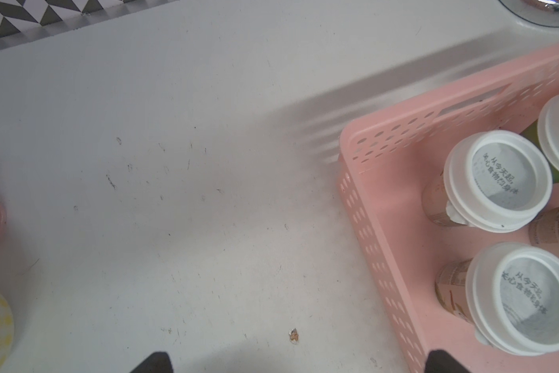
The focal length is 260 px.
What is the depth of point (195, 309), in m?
0.248
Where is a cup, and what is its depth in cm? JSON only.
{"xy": [512, 291], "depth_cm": 18.6}
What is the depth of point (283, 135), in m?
0.286
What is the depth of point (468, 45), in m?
0.313
